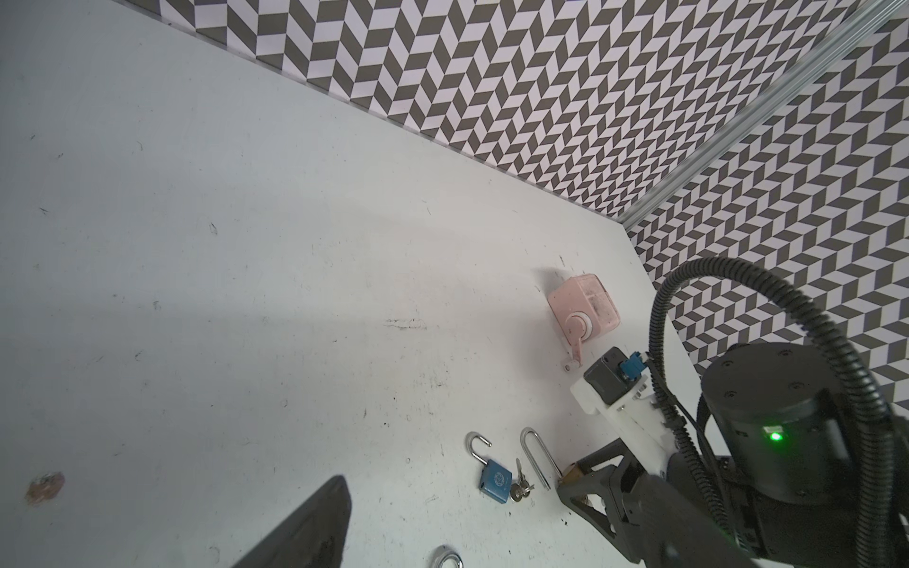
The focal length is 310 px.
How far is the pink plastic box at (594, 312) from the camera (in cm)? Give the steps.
Physical size ≈ 7.7 cm
Edges: (560, 327), (613, 304)
Size in pixels = sqrt((613 - 560)^2 + (327 - 304)^2) = 58 px
Depth = focal length * physical size / size in pixels = 310 * 7.7 / 58 = 41.2 cm
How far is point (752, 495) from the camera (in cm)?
18.9
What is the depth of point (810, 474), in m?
0.162
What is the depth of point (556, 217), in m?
0.581
